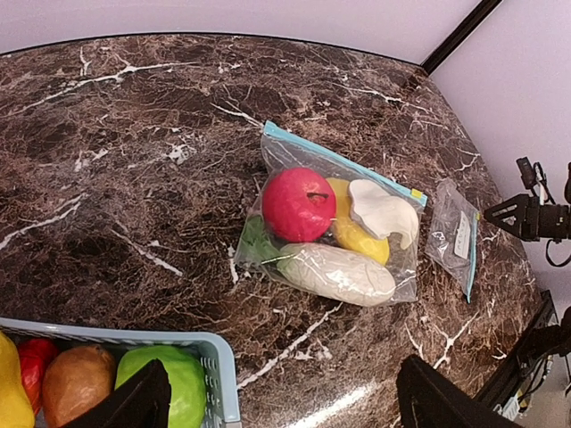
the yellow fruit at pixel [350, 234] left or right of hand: right
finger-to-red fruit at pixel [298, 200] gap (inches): 8
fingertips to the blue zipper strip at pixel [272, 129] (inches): 12
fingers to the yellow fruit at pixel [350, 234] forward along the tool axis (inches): 9
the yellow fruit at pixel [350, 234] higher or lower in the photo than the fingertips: higher
